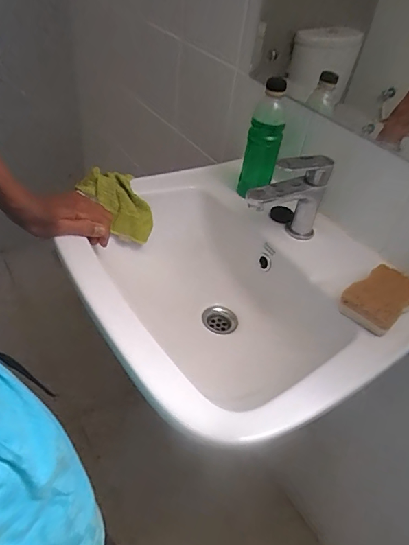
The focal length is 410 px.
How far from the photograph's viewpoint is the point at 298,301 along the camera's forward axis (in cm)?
62.9

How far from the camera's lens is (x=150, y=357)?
1.436 feet

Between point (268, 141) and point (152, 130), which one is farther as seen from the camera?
point (152, 130)

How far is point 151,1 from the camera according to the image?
92.4cm

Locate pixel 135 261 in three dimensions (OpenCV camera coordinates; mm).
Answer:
(-119, -18, 701)

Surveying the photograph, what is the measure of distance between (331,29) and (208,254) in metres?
1.722

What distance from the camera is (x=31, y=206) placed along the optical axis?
53.5 cm

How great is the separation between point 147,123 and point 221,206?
0.522 metres

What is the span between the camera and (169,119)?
101.0 centimetres

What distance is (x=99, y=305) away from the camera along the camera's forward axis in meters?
0.480

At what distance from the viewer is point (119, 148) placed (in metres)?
1.313

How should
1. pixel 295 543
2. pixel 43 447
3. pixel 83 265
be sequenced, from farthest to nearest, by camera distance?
pixel 295 543
pixel 83 265
pixel 43 447

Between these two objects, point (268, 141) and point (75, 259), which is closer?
point (75, 259)

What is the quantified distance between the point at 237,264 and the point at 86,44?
3.022 ft

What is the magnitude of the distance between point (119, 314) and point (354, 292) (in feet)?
0.971

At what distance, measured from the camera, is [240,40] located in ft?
2.309

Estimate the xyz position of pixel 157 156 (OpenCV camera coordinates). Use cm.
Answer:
(-13.3, -32.9, 115.6)

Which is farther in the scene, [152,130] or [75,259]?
[152,130]

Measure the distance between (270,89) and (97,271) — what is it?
1.221 feet

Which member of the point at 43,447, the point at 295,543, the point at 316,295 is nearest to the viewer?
the point at 43,447

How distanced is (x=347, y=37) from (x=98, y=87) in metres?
1.200

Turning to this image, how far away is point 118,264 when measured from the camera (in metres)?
0.693

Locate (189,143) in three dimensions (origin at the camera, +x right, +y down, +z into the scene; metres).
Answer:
(-0.037, -0.310, 0.980)
